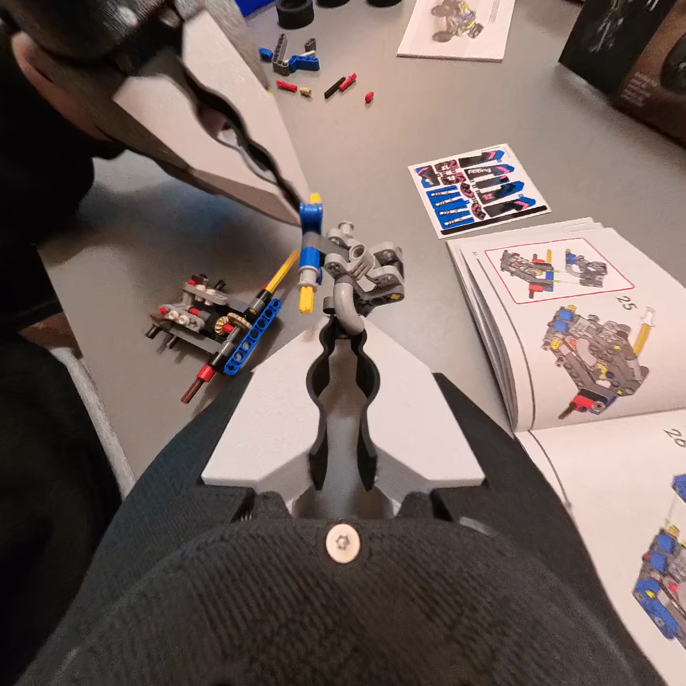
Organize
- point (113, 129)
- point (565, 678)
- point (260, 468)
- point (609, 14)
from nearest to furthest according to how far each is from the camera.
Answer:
point (565, 678), point (260, 468), point (113, 129), point (609, 14)

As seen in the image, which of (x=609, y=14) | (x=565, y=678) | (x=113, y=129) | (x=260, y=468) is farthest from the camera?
(x=609, y=14)

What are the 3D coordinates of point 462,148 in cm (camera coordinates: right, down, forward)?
(10.1, -16.5, 24.4)

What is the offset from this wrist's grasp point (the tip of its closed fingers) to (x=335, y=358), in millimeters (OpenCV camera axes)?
(-5, 24, 33)

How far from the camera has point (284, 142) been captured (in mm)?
156

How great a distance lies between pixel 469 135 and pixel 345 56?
17.6cm

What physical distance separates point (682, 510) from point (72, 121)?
0.399m

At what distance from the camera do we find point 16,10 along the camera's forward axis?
0.119m

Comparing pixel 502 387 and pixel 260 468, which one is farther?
pixel 502 387

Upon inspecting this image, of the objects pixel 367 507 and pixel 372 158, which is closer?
pixel 367 507

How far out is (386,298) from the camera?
5.00 inches

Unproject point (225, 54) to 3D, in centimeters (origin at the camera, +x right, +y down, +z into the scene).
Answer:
(-5.8, -14.3, 14.2)

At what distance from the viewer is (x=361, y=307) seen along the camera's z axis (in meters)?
0.133

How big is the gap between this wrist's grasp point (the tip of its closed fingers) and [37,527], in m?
0.206

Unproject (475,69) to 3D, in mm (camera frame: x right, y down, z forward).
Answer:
(130, -267, 281)

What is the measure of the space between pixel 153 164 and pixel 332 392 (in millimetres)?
279

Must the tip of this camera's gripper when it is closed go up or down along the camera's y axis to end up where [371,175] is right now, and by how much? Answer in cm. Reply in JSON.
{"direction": "up", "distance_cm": 12.6}

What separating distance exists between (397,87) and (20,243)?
0.360m

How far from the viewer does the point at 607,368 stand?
0.487 ft

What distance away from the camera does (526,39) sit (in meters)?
0.290

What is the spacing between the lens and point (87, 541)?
0.570ft

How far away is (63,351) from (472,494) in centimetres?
39.1

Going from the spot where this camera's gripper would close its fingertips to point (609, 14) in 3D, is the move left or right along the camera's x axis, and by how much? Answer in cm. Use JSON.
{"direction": "right", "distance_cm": 20.6}

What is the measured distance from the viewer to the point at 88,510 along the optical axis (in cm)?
18.4

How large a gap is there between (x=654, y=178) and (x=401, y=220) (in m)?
0.189

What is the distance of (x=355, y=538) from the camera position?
51mm

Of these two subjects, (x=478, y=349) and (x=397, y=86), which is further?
(x=397, y=86)
